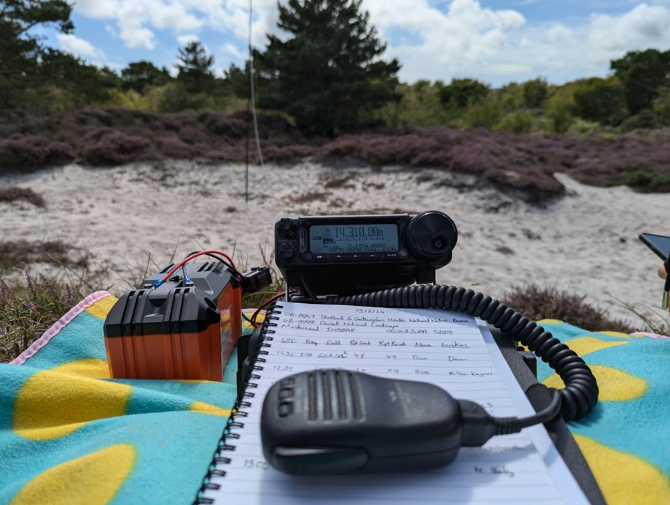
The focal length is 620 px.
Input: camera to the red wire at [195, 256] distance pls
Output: about 24.0 in
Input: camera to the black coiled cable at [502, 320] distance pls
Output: about 18.7 in
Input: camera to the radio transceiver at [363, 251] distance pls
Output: about 20.7 in
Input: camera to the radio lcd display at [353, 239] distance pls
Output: about 20.7 in
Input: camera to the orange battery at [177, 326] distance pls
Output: about 19.1 in
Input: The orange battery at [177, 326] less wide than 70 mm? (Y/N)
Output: N
